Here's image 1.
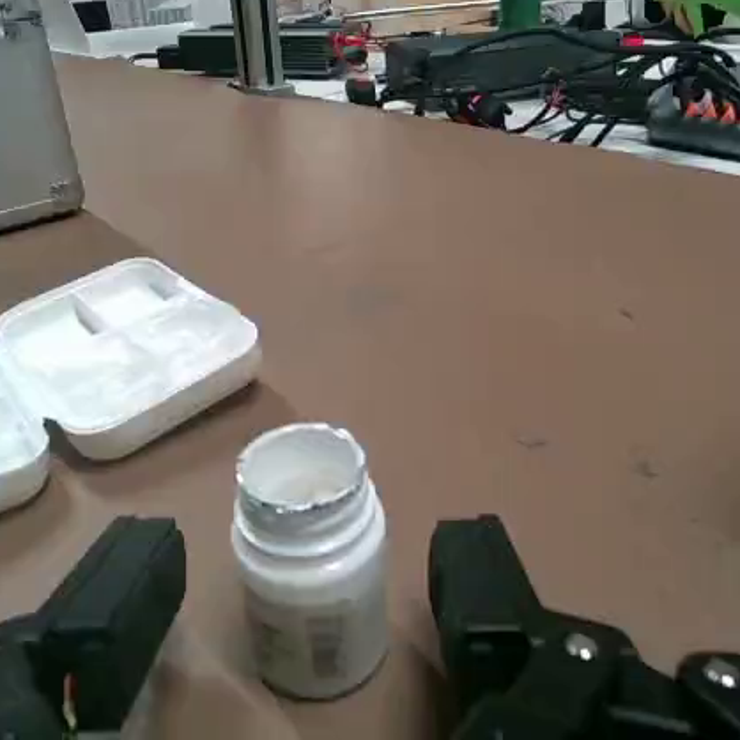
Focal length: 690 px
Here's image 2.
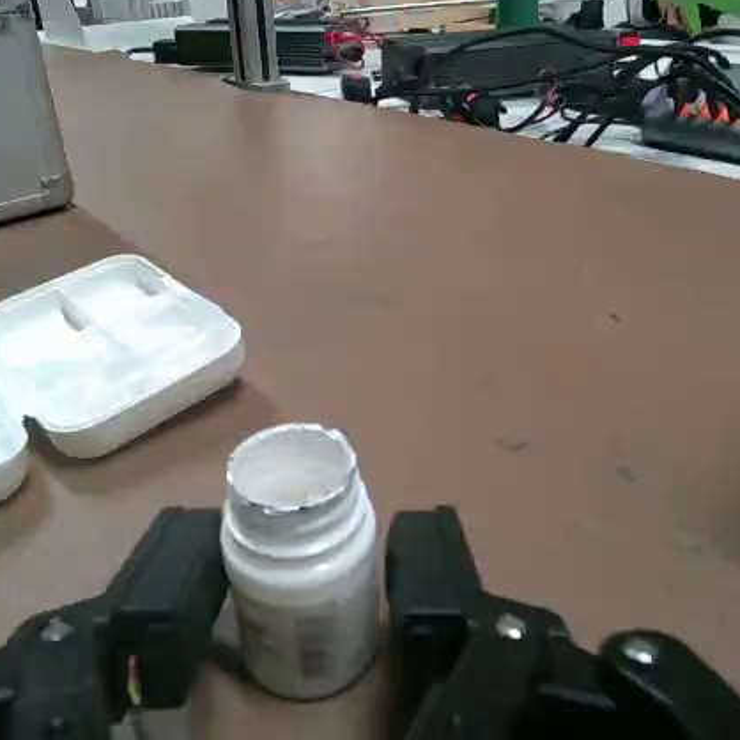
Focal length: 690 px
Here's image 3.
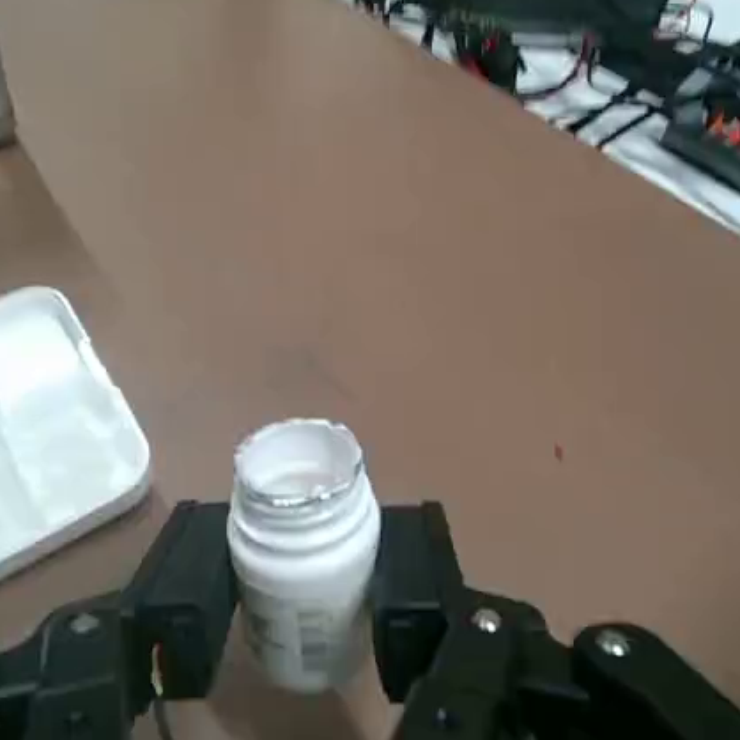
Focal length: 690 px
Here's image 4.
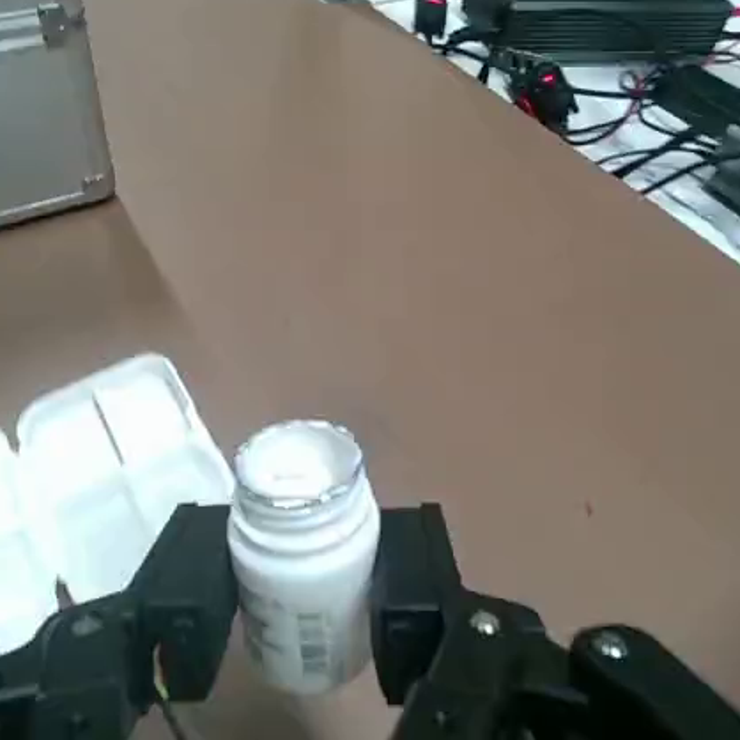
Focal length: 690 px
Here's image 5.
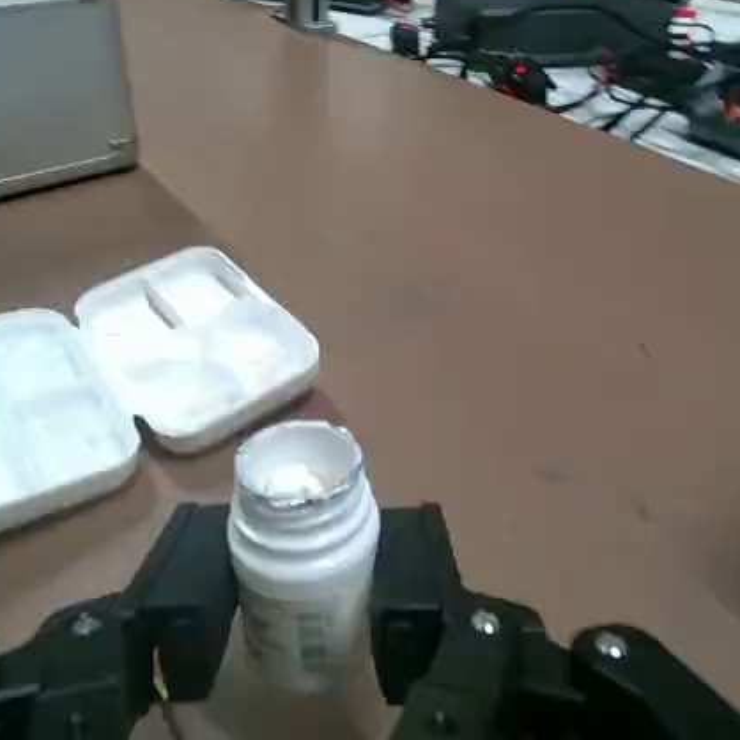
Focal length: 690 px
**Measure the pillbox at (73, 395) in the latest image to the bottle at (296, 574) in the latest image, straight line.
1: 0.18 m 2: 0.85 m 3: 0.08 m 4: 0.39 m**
1: 0.18 m

